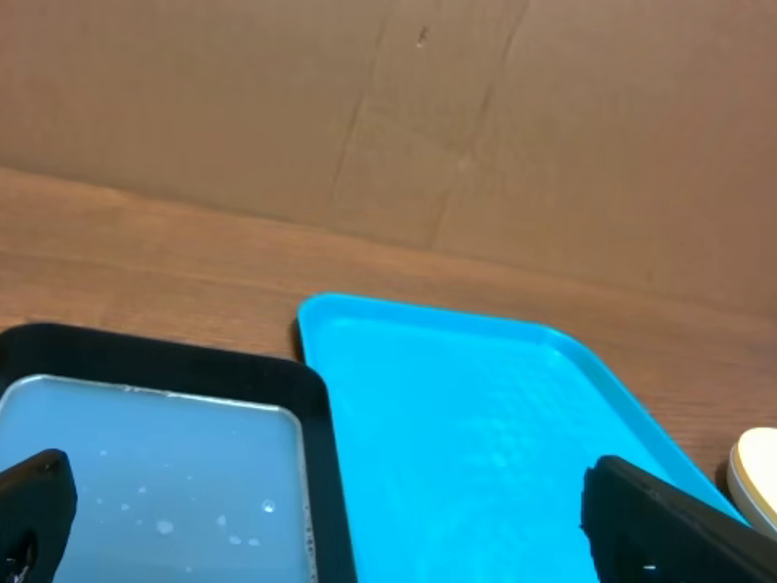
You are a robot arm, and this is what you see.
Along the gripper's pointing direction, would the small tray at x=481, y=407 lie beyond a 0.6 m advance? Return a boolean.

false

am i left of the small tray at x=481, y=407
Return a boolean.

true

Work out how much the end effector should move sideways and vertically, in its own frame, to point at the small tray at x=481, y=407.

right: 0.117 m; down: 0.187 m

